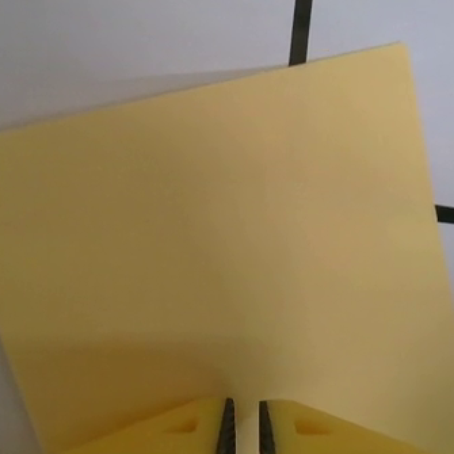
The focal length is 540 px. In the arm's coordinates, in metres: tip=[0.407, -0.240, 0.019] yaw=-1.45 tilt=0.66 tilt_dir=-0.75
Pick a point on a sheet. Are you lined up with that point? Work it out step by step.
Sheet: pixel (216, 252)
Going straight down, the gripper lands at: (225, 407)
Gap right in the picture ~ -0.002 m
Gap up in the picture ~ 0.030 m
Picture right, in the arm's axes = (cos(yaw), sin(yaw)) = (cos(-1.45), sin(-1.45)) = (0.121, -0.993)
Picture up, in the arm's axes = (-sin(yaw), cos(yaw)) = (0.993, 0.121)
Move = gap right * picture right + gap up * picture up = -0.002 * (0.121, -0.993) + 0.030 * (0.993, 0.121) = (0.030, 0.006) m
Target = tip + move = (0.407, -0.240) + (0.030, 0.006) = (0.437, -0.234) m
Length of the move = sqrt(0.030**2 + 0.006**2) = 0.031 m
Lined up (within 0.02 m)? 0.031 >= 0.02, so no
